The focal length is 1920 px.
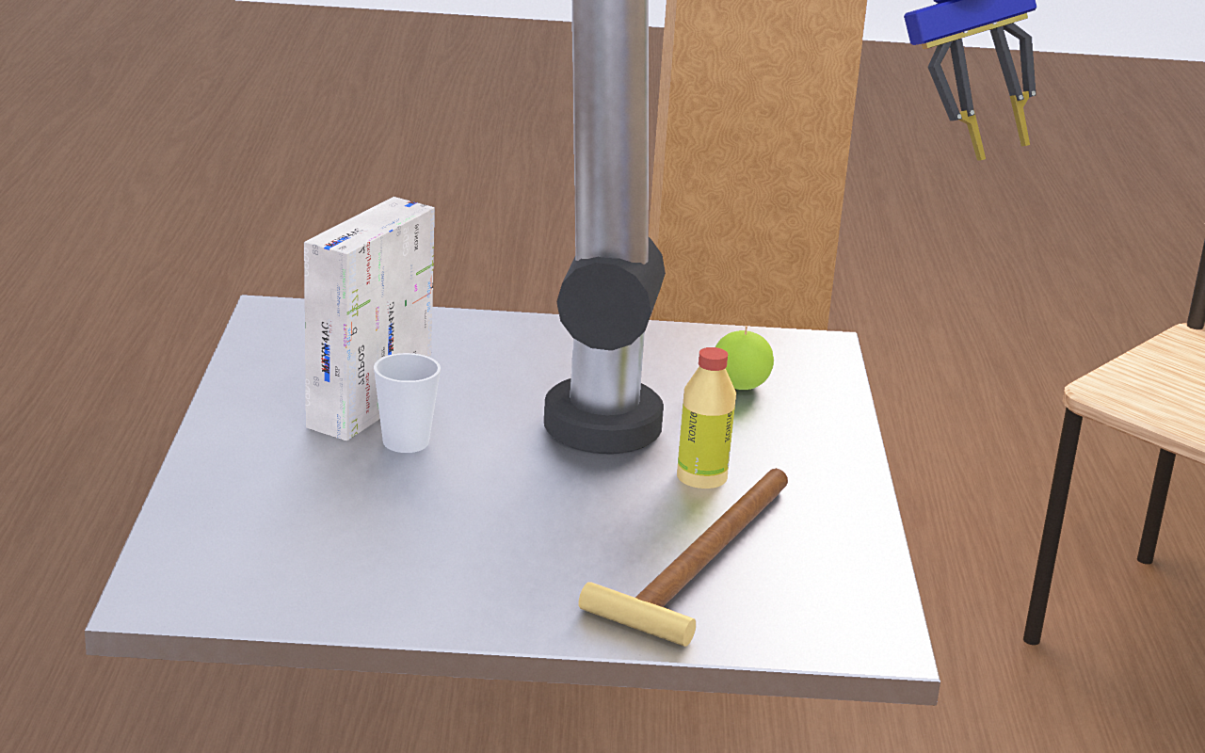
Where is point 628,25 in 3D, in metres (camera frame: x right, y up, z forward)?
(0.026, 0.348, 1.912)

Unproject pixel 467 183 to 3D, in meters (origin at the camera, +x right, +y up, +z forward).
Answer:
(-0.347, 0.497, 4.945)

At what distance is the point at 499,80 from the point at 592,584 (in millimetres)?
4094

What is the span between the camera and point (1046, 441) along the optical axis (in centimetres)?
383.0

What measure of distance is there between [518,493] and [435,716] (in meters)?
0.992

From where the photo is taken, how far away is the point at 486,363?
7.454ft

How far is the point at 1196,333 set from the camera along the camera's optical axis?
320.8 centimetres

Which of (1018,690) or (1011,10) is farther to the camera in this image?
(1018,690)

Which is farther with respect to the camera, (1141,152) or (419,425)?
(1141,152)

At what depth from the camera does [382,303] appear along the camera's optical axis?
207.0cm

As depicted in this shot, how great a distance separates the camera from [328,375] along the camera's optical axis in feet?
6.747

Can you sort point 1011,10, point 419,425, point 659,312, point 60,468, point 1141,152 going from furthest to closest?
point 1141,152 > point 60,468 > point 659,312 > point 419,425 > point 1011,10

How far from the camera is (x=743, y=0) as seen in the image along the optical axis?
9.268 feet

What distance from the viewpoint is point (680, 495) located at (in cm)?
201.6

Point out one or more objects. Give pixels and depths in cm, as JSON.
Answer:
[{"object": "bottle", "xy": [707, 423], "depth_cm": 199.9}, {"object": "cup", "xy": [406, 399], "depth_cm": 202.7}]

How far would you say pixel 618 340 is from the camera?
2.035m

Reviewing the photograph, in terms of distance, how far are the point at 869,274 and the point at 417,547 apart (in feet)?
9.237

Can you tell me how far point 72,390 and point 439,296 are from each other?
0.873m
